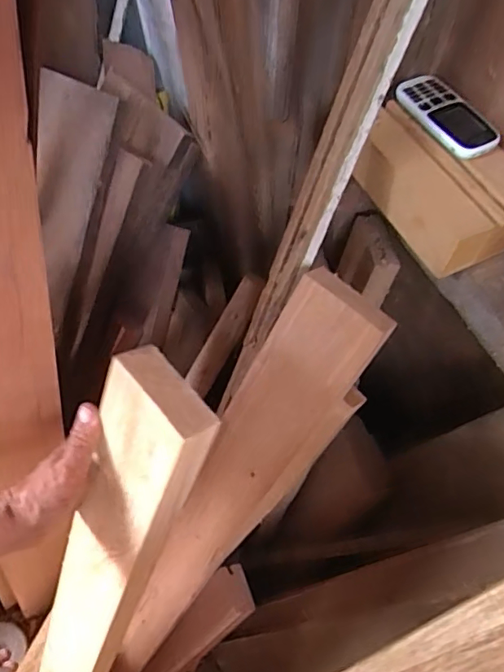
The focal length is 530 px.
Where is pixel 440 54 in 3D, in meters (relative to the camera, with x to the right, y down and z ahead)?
(0.176, -0.264, 0.495)

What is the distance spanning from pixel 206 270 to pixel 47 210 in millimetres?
298

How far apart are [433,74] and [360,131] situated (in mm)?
163

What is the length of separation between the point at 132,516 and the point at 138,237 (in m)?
0.549

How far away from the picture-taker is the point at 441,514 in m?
0.594

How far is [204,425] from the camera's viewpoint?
1.236 ft

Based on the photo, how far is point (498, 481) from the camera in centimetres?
53.8

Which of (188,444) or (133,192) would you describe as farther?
(133,192)

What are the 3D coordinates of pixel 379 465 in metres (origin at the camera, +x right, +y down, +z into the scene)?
(0.172, 0.176, 0.720)

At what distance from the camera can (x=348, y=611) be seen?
0.685 metres

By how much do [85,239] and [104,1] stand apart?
1.661 feet

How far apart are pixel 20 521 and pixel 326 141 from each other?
1.296 feet

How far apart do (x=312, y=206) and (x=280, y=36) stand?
0.213 m

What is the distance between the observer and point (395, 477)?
685 millimetres

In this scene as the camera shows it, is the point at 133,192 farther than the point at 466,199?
Yes

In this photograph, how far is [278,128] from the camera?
63.4 cm

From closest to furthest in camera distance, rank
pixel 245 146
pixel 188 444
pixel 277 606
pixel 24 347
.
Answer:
pixel 188 444 < pixel 24 347 < pixel 245 146 < pixel 277 606

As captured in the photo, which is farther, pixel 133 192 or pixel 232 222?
pixel 232 222

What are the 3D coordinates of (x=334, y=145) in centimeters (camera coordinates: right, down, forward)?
(6.6, -15.3, 42.5)

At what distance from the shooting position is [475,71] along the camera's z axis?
0.472m

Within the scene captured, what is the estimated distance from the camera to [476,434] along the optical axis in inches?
22.75

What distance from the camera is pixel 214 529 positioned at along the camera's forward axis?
66.0cm

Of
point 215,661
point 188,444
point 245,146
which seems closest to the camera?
point 188,444
